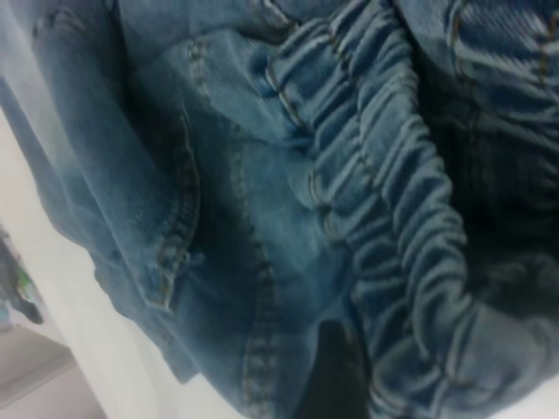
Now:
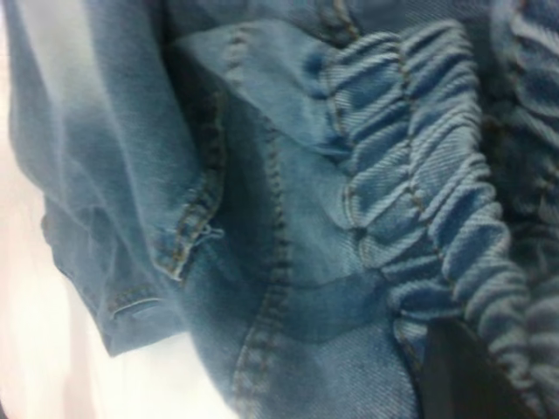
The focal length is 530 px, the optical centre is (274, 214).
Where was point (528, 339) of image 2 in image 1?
on the gripper
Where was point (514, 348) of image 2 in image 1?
on the gripper
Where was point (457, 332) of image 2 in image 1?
on the gripper
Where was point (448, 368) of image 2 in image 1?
on the gripper
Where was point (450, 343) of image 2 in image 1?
on the gripper
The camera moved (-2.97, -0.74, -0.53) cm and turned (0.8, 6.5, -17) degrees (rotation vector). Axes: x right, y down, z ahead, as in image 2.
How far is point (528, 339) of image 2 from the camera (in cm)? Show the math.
Match in image 1: it moves with the camera, so can't triangulate
Estimated depth ≈ 11.2 cm
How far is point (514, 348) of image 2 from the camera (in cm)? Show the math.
Match in image 1: it moves with the camera, so can't triangulate
Estimated depth ≈ 11.6 cm
